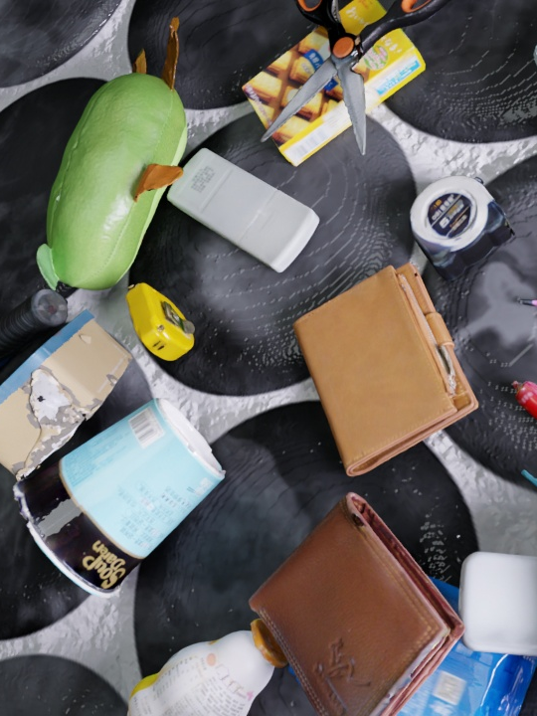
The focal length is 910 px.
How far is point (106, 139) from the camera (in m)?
0.751
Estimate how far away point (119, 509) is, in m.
0.614
